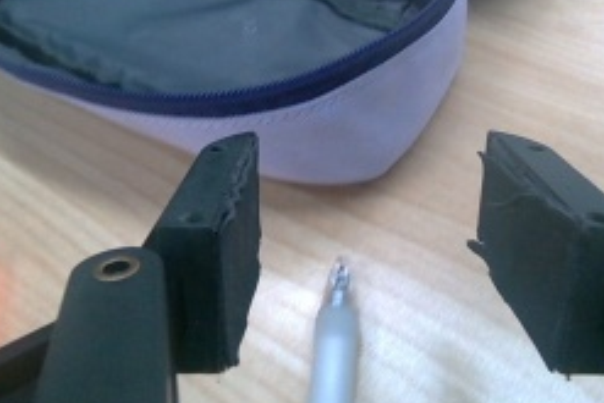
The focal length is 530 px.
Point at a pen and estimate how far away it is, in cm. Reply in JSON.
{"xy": [333, 365], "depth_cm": 13.0}
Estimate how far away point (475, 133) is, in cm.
18.3
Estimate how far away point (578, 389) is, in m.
0.128
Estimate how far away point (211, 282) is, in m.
0.071
